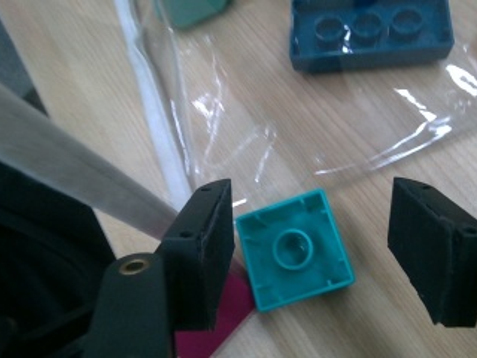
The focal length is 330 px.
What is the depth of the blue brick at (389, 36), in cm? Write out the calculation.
True size ≈ 6.5 cm
Edges: (291, 36), (452, 36)
Size in pixels = 452 - 291 = 161 px
Depth = focal length * true size / size in pixels = 330 * 6.5 / 161 = 13.3 cm
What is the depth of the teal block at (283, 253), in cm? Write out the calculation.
True size ≈ 3.2 cm
Edges: (246, 266), (338, 235)
Size in pixels = sqrt((338 - 246)^2 + (266 - 235)^2) = 97 px
Depth = focal length * true size / size in pixels = 330 * 3.2 / 97 = 10.9 cm
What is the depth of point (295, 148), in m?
0.137
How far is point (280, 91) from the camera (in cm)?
14.6
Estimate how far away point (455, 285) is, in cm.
6.8
